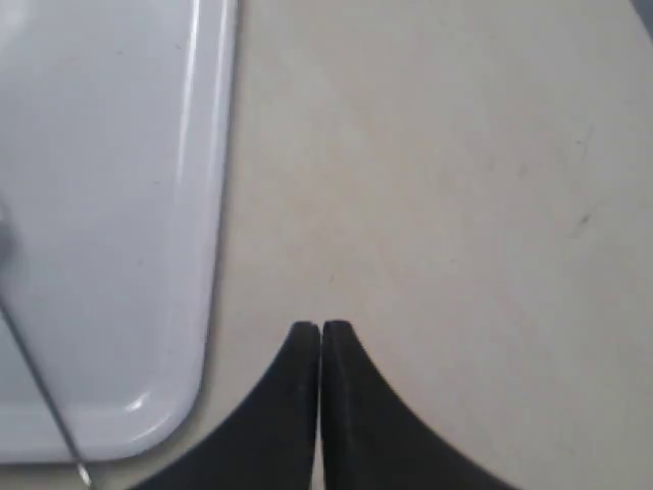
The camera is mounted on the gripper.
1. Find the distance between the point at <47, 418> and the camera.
Approximately 180 millimeters
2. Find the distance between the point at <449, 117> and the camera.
Approximately 293 millimeters
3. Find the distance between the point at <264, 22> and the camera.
Approximately 245 millimeters
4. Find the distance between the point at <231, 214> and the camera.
Approximately 224 millimeters
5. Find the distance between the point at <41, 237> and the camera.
Approximately 185 millimeters
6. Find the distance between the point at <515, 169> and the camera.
Approximately 311 millimeters
